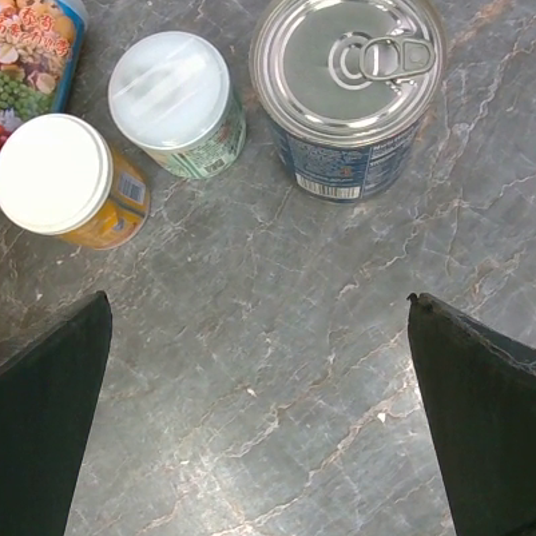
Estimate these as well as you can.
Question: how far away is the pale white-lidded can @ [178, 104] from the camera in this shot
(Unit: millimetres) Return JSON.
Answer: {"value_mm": 278}

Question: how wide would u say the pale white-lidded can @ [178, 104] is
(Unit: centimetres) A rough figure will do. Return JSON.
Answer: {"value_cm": 9}

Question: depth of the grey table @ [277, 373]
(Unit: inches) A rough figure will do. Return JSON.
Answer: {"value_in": 13}

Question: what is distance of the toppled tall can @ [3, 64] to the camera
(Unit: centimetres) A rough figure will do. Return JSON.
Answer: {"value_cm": 31}

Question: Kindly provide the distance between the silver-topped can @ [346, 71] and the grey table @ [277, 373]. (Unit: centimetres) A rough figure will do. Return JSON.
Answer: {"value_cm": 18}

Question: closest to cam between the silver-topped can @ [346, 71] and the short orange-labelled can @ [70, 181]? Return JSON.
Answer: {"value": "silver-topped can"}

